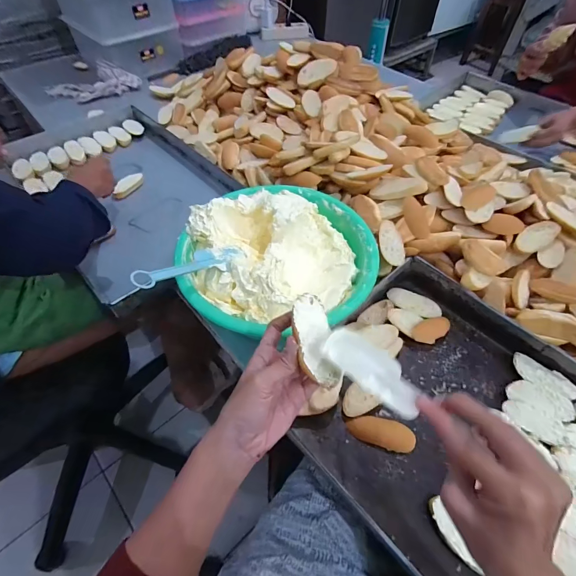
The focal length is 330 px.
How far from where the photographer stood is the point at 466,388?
0.503 metres

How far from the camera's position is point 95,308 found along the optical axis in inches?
25.54

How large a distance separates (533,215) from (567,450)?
0.381 m

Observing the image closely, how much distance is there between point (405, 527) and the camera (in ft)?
1.307

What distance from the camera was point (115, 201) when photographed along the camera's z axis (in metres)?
0.725

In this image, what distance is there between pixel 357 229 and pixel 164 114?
0.691 metres

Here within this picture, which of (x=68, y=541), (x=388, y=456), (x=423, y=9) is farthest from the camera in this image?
(x=423, y=9)

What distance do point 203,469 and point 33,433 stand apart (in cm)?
47.4

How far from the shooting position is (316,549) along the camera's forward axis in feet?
1.333

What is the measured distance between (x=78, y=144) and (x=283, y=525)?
0.945m

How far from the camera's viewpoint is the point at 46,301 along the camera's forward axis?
58.4 centimetres

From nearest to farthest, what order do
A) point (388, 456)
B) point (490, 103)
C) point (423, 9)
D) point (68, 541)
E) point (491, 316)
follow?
point (388, 456) → point (491, 316) → point (68, 541) → point (490, 103) → point (423, 9)

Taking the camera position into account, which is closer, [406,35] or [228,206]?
[228,206]

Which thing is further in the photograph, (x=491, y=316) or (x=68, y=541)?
(x=68, y=541)

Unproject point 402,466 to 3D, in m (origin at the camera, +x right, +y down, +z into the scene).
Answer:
(0.151, 0.237, 0.440)

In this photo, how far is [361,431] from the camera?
46.0cm

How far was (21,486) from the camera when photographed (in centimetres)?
92.3

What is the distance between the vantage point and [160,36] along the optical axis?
109.4cm

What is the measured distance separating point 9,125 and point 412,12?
7.536ft

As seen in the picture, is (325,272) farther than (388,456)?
Yes

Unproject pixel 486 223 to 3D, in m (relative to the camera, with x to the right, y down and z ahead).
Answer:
(0.348, -0.114, 0.584)

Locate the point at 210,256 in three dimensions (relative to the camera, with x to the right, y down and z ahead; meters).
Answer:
(-0.114, -0.047, 0.492)

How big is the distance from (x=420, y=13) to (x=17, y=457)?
2.872 m
